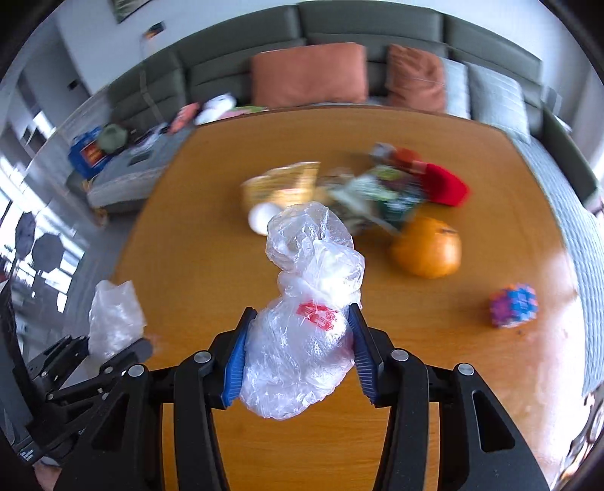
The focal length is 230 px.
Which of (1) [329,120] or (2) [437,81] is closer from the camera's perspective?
(1) [329,120]

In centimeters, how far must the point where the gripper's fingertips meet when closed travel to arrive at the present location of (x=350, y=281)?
3.6

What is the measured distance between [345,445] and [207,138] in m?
0.573

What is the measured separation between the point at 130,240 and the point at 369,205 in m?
0.386

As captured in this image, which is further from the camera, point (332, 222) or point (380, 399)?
point (332, 222)

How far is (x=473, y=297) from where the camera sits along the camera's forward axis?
20.3 cm

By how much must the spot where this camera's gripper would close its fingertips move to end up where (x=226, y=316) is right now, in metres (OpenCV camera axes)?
(-0.085, 0.033, 0.109)

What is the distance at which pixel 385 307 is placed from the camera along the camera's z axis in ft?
0.718

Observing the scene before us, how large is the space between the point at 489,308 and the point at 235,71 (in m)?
1.408

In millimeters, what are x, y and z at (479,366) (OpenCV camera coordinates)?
(185, 118, 167)

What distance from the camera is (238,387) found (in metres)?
0.082

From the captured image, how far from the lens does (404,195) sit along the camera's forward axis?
9.39 inches

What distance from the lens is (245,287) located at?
252mm

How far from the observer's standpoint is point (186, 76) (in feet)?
3.296

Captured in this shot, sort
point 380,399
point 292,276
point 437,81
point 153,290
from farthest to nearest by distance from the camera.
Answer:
point 437,81 → point 153,290 → point 292,276 → point 380,399

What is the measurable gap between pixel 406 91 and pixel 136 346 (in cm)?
116.3

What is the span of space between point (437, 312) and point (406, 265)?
6.3 centimetres

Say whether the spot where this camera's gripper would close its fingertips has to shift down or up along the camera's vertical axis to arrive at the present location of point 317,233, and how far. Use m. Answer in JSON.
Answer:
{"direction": "up", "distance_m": 0.047}

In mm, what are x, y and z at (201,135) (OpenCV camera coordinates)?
(-233, -272, 446)

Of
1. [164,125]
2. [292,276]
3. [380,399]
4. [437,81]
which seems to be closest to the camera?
[380,399]

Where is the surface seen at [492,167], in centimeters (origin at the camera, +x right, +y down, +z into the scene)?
(34.1, -15.4, 28.6)

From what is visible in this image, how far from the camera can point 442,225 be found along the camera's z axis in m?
0.196

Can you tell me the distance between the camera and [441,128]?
13.65 inches

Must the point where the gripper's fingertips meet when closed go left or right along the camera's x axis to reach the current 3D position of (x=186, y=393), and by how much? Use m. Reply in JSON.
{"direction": "left", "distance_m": 0.037}

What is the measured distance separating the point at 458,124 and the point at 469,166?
15.1cm

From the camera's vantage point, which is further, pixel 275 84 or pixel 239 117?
pixel 275 84

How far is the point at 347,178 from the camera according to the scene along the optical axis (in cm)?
26.0
